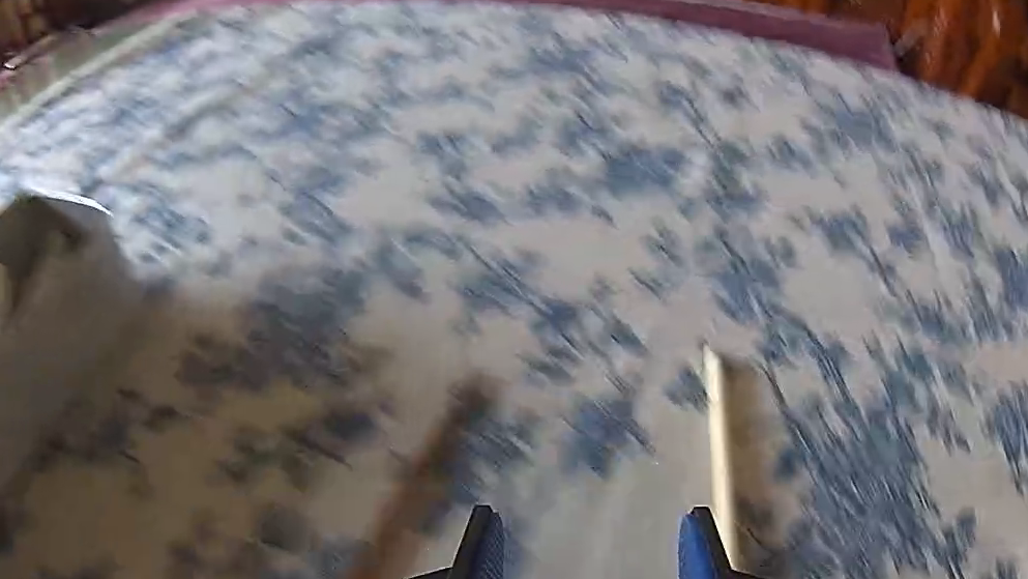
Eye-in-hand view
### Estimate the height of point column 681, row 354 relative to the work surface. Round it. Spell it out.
Zero centimetres.

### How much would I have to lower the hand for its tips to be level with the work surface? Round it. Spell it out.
Six centimetres.

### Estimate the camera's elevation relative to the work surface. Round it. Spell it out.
Eighteen centimetres.

